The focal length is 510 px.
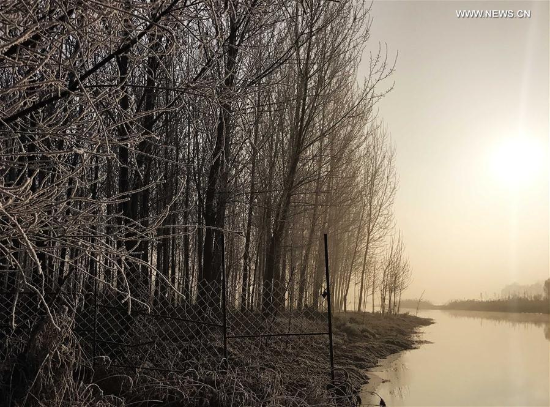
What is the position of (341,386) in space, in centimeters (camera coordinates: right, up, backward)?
(56, -155, -432)

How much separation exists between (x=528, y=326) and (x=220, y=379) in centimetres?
1696

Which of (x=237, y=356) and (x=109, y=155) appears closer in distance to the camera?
(x=109, y=155)

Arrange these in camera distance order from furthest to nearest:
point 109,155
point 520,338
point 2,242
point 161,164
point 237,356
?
point 520,338, point 161,164, point 237,356, point 2,242, point 109,155

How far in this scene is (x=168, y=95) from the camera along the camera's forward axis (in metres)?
8.83

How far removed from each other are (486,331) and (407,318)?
4.92 m

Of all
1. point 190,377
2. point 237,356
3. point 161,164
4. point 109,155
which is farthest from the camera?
point 161,164

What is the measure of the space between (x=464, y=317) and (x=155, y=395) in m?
23.1

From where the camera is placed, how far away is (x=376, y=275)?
16.3 m

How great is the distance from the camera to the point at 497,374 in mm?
8523

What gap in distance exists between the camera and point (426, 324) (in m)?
21.2

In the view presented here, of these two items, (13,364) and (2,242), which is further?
(13,364)

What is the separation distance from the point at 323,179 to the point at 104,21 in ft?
19.6

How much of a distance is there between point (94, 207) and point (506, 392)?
23.0 ft

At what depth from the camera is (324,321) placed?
10.2m

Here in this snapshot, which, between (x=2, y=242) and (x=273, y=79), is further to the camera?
(x=273, y=79)

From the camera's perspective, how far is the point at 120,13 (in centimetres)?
208

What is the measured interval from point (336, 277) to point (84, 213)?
538 inches

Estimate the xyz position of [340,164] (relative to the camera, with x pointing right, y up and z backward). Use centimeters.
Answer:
(112, 66, -878)

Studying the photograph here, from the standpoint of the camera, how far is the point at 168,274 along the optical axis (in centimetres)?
903

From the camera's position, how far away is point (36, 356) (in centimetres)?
361

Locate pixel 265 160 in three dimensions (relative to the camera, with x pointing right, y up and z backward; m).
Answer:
(-0.16, 0.72, -8.58)

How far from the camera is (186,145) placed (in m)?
9.25
